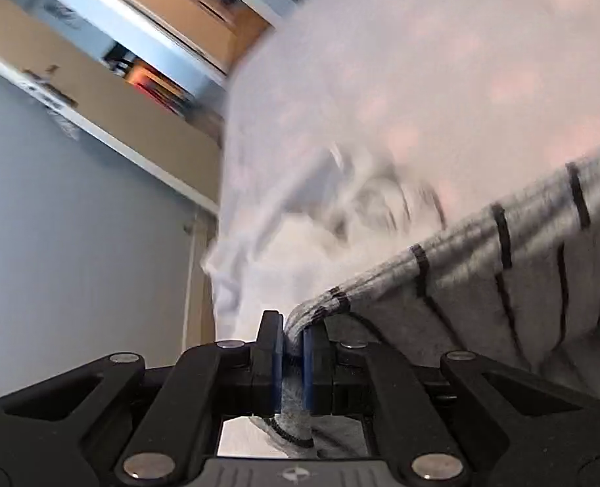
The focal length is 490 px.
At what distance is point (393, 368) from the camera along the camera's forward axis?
9.5 centimetres

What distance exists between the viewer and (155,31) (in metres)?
3.123

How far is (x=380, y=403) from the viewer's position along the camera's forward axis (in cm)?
7.9

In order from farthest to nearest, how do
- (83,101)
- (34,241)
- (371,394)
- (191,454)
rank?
(83,101) → (34,241) → (371,394) → (191,454)

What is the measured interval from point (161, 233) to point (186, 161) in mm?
413

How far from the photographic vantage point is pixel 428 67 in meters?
0.745

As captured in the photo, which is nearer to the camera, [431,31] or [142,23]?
[431,31]

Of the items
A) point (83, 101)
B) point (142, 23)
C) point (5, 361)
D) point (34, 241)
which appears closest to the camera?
point (5, 361)

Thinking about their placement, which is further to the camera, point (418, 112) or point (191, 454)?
point (418, 112)

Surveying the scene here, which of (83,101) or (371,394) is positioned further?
(83,101)

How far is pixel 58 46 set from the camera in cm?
188.1

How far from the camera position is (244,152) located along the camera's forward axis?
1.104m

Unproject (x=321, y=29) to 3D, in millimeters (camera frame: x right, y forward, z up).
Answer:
(58, 1198, 557)

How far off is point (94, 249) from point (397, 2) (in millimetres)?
1238

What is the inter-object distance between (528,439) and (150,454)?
55 millimetres

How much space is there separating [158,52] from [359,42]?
2.697 metres

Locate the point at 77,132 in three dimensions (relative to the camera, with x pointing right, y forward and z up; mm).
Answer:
(-867, 1748, 425)

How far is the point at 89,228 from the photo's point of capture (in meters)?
1.611

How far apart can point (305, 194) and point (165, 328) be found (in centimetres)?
125.3

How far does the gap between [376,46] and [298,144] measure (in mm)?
255

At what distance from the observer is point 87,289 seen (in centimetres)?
148.6

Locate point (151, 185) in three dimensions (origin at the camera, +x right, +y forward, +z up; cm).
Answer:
(-62.1, 198.8, 23.9)

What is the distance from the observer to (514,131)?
1.759ft
